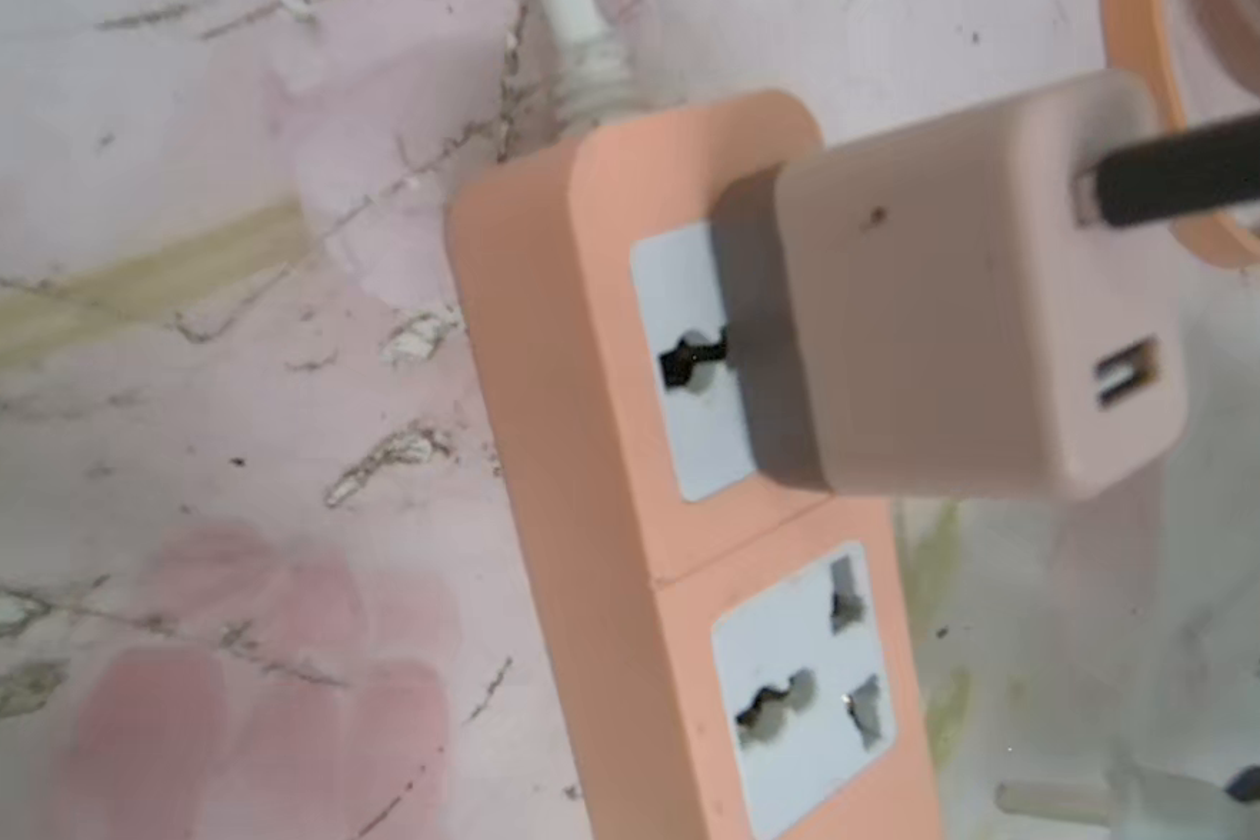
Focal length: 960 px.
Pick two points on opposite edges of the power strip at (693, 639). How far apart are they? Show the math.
True span: about 5.7 cm
Endpoints: (554, 666), (903, 601)
Apparent span = sqrt((903 - 554)^2 + (666 - 601)^2) = 355 px
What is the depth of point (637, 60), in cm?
16.2
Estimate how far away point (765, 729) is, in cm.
14.4
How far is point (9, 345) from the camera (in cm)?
11.5
